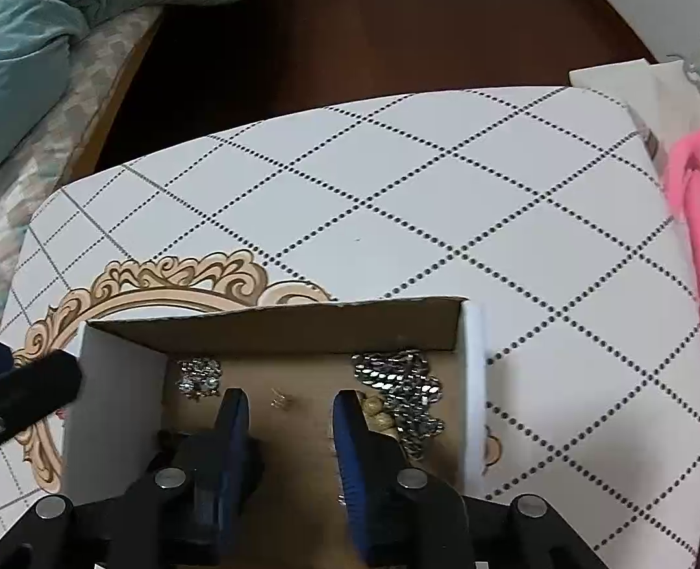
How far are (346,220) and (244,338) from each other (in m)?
0.094

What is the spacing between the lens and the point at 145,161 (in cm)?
30.5

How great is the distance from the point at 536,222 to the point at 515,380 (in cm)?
8.6

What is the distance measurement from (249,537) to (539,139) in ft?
0.936

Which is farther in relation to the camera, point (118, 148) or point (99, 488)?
point (118, 148)

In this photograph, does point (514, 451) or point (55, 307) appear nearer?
point (514, 451)

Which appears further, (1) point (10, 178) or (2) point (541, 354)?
(1) point (10, 178)

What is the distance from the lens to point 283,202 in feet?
0.815

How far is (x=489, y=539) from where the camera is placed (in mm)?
72

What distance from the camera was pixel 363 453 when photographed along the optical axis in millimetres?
93

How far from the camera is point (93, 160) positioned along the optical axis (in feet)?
1.634

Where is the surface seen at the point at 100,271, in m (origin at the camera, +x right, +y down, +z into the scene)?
(-0.196, -0.012, 0.273)

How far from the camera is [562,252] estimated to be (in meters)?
0.194

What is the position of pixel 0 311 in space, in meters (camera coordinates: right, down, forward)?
(-0.382, 0.026, 0.317)

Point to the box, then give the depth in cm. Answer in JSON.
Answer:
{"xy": [473, 379], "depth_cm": 11.8}

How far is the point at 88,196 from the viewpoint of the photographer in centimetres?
31.3

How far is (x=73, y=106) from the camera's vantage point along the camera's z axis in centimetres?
42.9

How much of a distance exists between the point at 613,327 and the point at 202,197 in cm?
27.3
